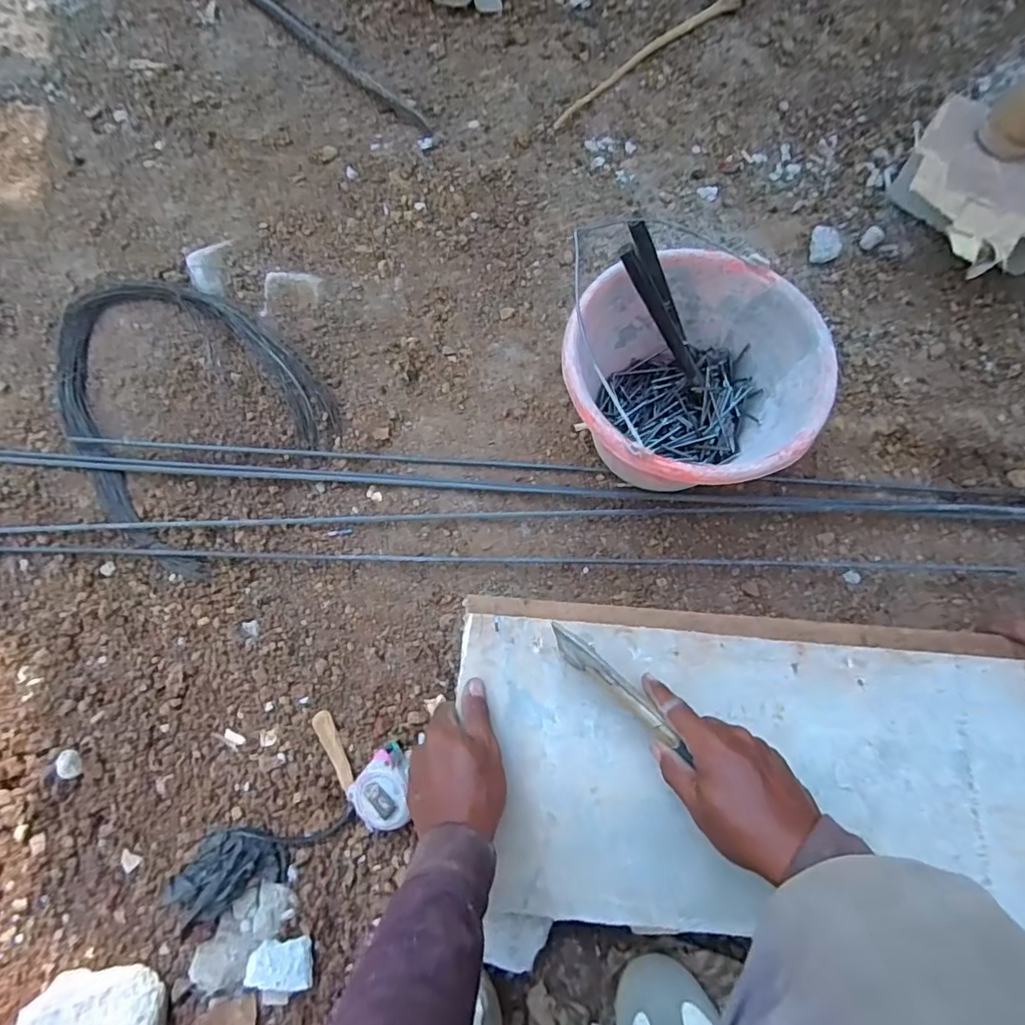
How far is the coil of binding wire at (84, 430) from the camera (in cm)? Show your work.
Edges: (72, 446), (296, 353)
Physical size: about 29.3 cm
Size in the image = sqrt((296 - 72)^2 + (446 - 353)^2) = 243 px
Focal length: about 550 px
Depth = focal length * physical size / size in the image = 550 * 29.3 / 243 = 66.3 cm
